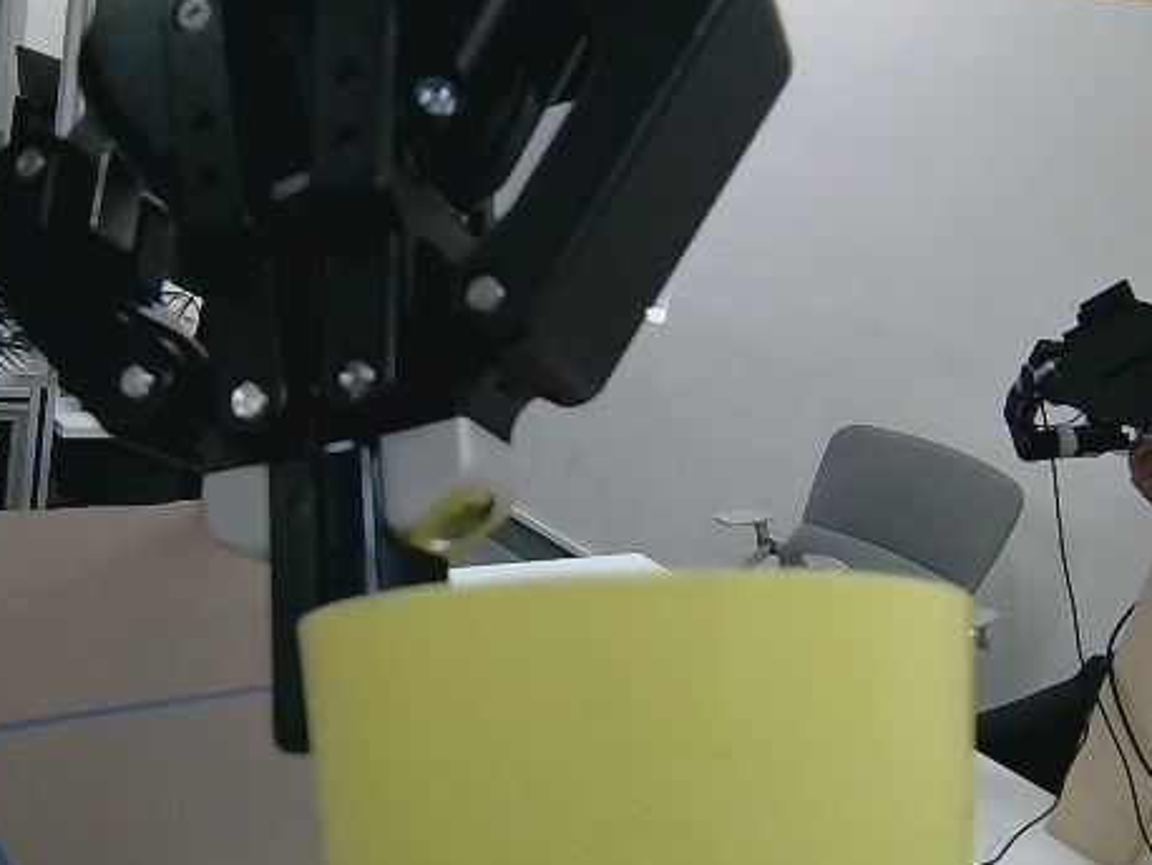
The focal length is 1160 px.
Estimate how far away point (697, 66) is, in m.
0.156
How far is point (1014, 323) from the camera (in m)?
2.529
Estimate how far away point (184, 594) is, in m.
1.088
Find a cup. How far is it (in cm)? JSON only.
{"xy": [645, 818], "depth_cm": 10.7}
